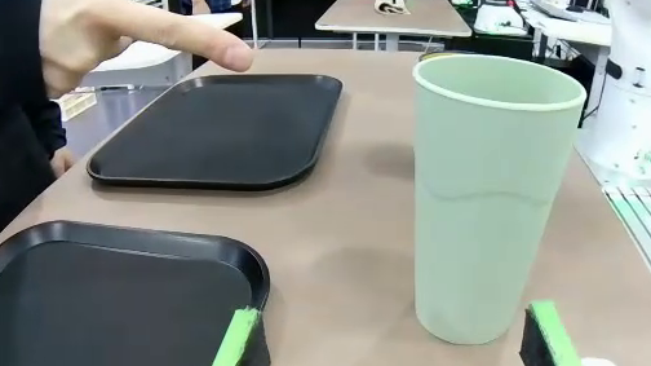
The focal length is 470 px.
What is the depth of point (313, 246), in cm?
36.2
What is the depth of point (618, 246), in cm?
37.6
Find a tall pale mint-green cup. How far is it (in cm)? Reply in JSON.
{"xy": [496, 118], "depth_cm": 19.6}
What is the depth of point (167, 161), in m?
0.473
